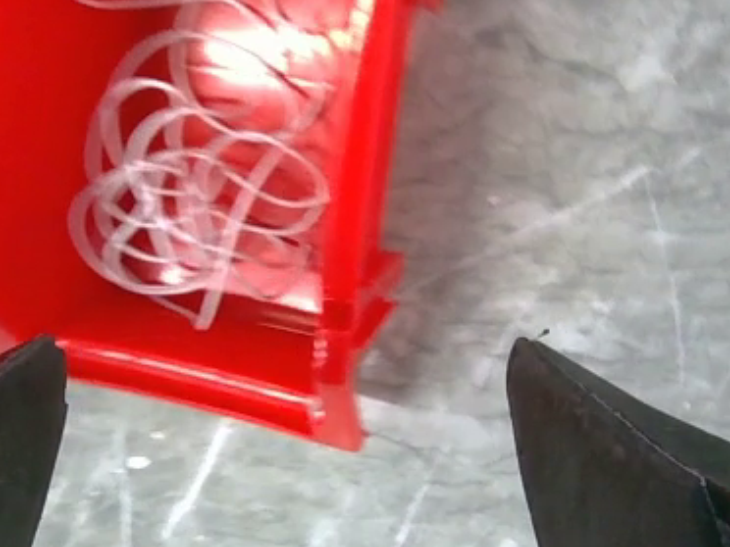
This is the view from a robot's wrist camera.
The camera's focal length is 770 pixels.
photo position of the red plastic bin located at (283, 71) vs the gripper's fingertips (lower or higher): Higher.
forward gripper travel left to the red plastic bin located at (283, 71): 13 cm.
